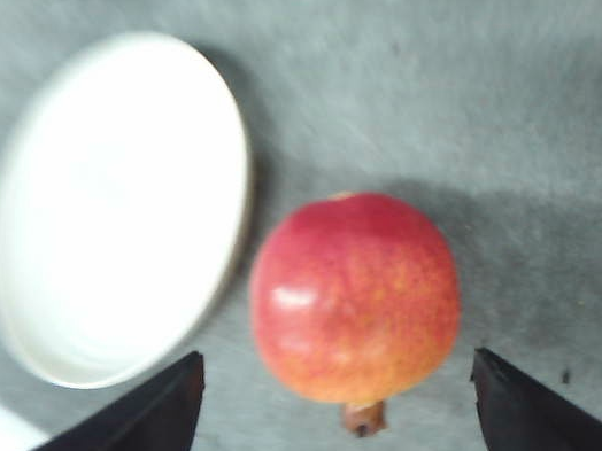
For the log: distance between pixel [398, 53] and the pomegranate at pixel [356, 297]? Write numbers in words.
one hundred forty-three millimetres
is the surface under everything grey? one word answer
yes
Check which of pixel [128, 280] and the pomegranate at pixel [356, 297] is farther from the camera.
pixel [128, 280]
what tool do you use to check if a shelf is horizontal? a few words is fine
a spirit level
Does pixel [24, 434] appear deeper in the image than pixel [476, 444]? Return a boolean.
true
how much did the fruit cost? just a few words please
can't tell from the photo
Between pixel [178, 441] and pixel [594, 220], how much farther out is the latter? Write numbers in words.
eighty-four millimetres
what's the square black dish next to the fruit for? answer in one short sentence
the dish is actually white and rounded, and i can't tell what it's for.
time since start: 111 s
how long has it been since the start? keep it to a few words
111 seconds
